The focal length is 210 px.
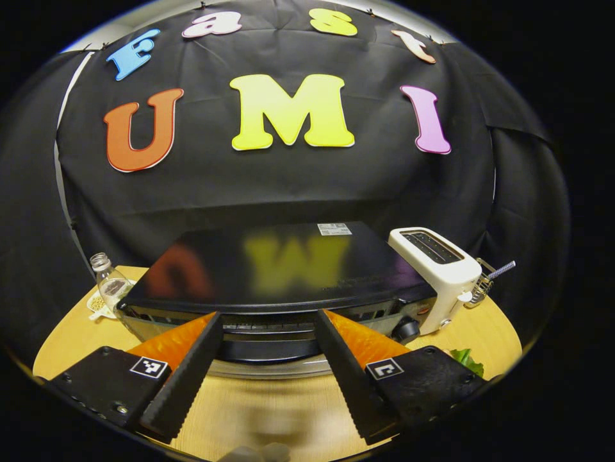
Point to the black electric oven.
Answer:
[277,269]

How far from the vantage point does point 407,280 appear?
177 millimetres

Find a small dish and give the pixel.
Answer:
(97, 307)

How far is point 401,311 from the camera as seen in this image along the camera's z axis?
15.6cm

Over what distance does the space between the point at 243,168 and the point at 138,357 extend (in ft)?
1.716

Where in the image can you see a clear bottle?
(110, 285)

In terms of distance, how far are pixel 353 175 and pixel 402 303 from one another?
471 mm

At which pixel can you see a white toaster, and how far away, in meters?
(434, 269), 0.252 meters

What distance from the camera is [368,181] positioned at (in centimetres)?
56.2

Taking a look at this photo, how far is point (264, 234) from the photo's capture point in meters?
0.278

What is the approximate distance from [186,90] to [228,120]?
0.185 metres

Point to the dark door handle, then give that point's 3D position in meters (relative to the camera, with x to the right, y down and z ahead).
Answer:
(267, 350), at (-0.029, 0.111, 0.140)

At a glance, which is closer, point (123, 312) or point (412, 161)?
point (123, 312)

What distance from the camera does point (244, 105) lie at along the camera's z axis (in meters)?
0.437

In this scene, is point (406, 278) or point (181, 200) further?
point (181, 200)

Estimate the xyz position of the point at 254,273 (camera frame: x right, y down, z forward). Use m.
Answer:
(-0.051, 0.047, 0.187)

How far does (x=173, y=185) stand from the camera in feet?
1.526

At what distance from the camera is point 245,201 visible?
1.721 feet

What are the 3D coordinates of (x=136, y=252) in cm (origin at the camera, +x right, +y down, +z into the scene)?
(-56.2, 7.9, 49.9)

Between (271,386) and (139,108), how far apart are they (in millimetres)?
818

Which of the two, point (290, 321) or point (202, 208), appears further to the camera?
point (202, 208)

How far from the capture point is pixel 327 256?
0.223 meters
